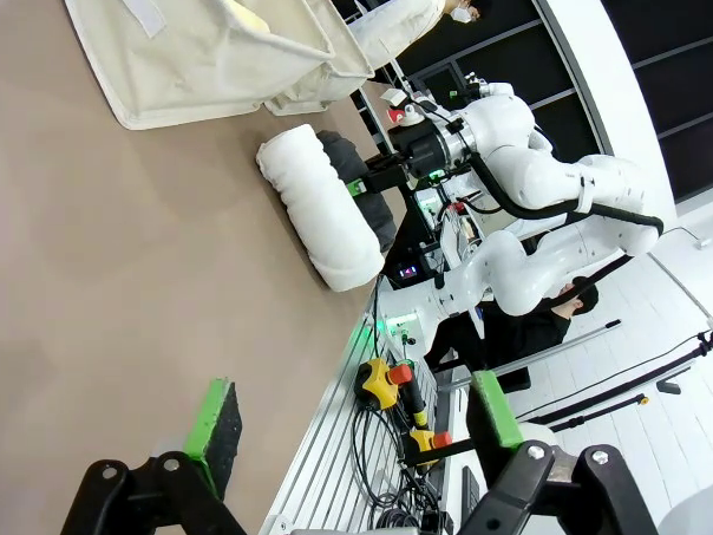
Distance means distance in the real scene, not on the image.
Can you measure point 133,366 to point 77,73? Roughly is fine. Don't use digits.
ten inches
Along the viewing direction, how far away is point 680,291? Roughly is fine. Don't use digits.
one hundred ten inches
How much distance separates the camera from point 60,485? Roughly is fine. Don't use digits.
seven inches
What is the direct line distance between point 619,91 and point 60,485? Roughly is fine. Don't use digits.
one hundred eighty-three inches
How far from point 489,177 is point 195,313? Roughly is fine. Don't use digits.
nineteen inches
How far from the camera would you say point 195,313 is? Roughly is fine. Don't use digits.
thirteen inches
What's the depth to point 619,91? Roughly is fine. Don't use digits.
one hundred thirty-four inches
